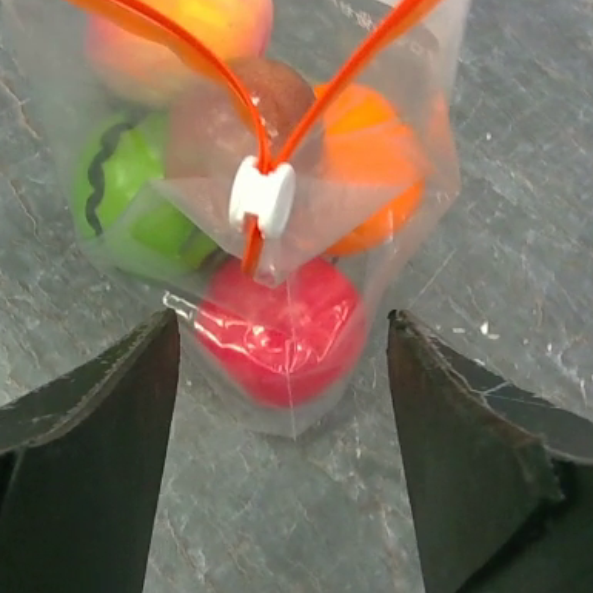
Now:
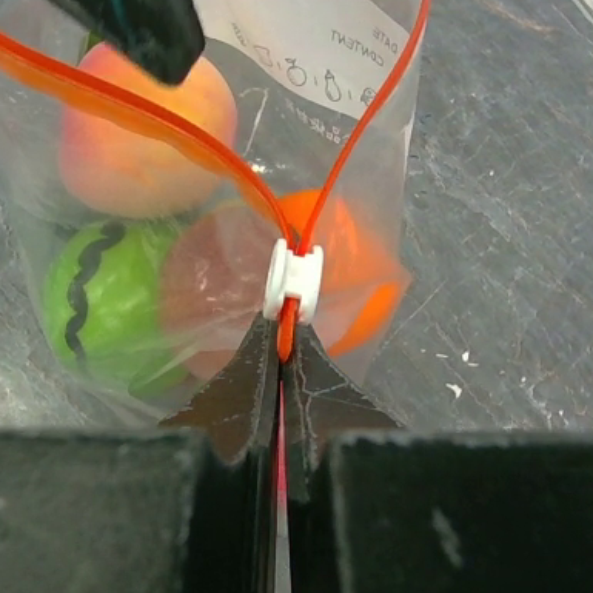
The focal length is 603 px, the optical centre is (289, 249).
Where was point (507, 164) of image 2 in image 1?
[504, 125]
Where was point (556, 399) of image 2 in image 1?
[587, 364]
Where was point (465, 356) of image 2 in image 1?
[484, 328]
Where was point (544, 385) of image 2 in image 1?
[572, 351]
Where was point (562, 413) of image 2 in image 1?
out of view
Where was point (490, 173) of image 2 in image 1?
[487, 136]
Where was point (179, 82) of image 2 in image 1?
moved
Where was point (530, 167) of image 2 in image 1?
[528, 126]
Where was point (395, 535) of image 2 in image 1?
on the gripper
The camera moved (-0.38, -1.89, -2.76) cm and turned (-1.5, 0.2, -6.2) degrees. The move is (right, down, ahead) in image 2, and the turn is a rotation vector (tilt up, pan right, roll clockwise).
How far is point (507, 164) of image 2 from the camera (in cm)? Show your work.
In image 1: (504, 125)
Lens distortion: small
Without the rotation = (504, 125) rotated by (1.5, -0.2, 6.2) degrees = (516, 133)
Disparity in y = 133 − 164 = -31 px
Pixels from centre = 133 − 249 = -116 px
Depth = (focal length × move down − pixels from centre × move ahead) ÷ disparity = (603 × (-1.89) − (-116) × (-2.76)) ÷ (-31) = (-1139.67 − 320.16) ÷ (-31) = -1459.83 ÷ (-31) = 47.1 cm
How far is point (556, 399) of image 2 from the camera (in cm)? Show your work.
In image 1: (587, 364)
Lens distortion: small
Without the rotation = (587, 364) rotated by (1.5, -0.2, 6.2) degrees = (570, 379)
Disparity in y = 379 − 399 = -20 px
Pixels from centre = 379 − 249 = 130 px
Depth = (focal length × move down − pixels from centre × move ahead) ÷ disparity = (603 × (-1.89) − 130 × (-2.76)) ÷ (-20) = (-1139.67 − (-358.8)) ÷ (-20) = -780.87 ÷ (-20) = 39.0 cm
